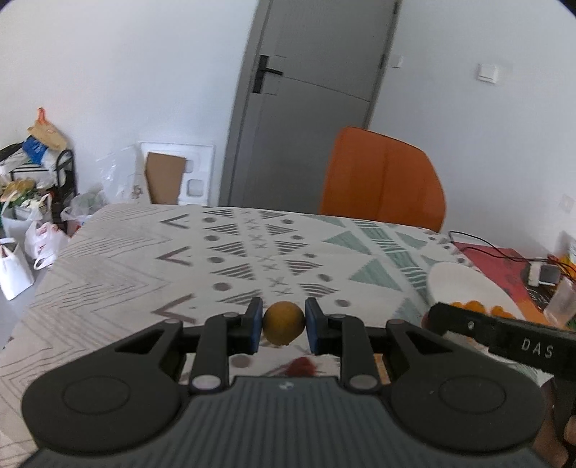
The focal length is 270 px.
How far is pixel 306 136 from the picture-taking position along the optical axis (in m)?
1.562

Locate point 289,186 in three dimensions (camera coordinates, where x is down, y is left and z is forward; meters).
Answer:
(-0.354, -0.020, 1.708)

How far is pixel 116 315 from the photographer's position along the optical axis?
205mm

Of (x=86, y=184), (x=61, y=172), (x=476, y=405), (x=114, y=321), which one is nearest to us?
(x=476, y=405)

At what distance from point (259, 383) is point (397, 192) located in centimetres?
83.6

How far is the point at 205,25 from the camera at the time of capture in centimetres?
105.2

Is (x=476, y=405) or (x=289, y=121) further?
(x=289, y=121)

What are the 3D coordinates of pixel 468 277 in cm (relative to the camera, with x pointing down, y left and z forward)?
(5.7, -29.4, 35.8)

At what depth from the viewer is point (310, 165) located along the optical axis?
1667mm

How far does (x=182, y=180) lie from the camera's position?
1484 mm

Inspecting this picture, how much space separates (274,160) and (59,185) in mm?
1326

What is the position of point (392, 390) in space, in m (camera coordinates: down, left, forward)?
(0.036, -0.025, 0.054)

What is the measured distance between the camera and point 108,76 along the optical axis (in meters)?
1.037

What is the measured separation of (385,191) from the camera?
78.9 cm

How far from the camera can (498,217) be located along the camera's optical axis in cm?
77.6

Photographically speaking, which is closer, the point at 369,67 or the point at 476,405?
the point at 476,405

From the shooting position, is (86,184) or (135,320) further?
(86,184)

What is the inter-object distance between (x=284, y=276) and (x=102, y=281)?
20.7 centimetres

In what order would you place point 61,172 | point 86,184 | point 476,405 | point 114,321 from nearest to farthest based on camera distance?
point 476,405
point 114,321
point 61,172
point 86,184

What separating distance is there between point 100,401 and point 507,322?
0.608 feet

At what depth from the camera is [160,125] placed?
1304 mm

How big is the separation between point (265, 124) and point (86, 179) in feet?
3.861

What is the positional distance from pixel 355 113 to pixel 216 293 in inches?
64.31
